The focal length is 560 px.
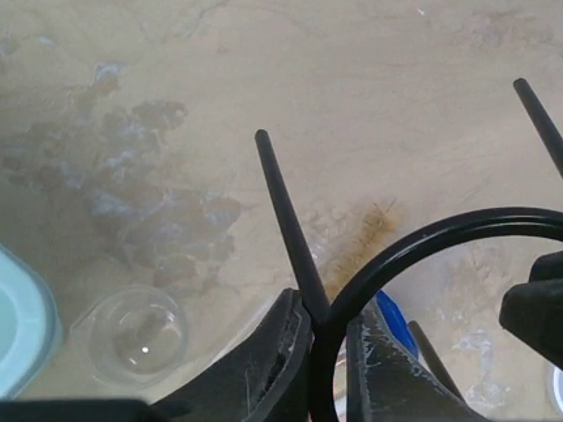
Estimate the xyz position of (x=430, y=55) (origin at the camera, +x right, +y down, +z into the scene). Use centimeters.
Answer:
(12.7, -13.2, 46.4)

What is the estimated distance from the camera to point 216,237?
41.1 centimetres

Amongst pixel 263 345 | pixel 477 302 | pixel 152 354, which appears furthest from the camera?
pixel 477 302

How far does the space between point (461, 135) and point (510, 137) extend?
0.04 metres

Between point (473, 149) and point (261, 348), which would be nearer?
point (261, 348)

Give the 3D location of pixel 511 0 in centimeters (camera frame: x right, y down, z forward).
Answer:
(21.0, -19.3, 48.6)

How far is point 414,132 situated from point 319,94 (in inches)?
3.26

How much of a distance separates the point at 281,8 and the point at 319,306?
0.38 metres

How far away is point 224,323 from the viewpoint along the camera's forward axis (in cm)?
39.9

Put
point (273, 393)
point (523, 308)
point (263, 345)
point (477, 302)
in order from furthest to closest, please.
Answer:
point (477, 302) → point (523, 308) → point (263, 345) → point (273, 393)

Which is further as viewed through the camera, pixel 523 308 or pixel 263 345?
pixel 523 308

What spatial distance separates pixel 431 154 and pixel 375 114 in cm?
5.6

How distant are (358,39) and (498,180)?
165mm

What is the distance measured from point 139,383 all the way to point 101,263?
0.276 ft

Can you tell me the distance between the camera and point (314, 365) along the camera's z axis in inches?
4.45

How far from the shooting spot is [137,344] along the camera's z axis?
0.39 meters

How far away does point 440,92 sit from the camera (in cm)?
45.7

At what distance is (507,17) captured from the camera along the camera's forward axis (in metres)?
0.48

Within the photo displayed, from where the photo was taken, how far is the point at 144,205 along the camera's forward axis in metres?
0.41

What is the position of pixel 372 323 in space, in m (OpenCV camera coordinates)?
(0.019, 0.023, 0.112)

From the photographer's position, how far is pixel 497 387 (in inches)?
16.03

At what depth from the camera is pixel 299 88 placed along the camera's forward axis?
1.457ft

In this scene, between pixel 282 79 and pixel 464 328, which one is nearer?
pixel 464 328
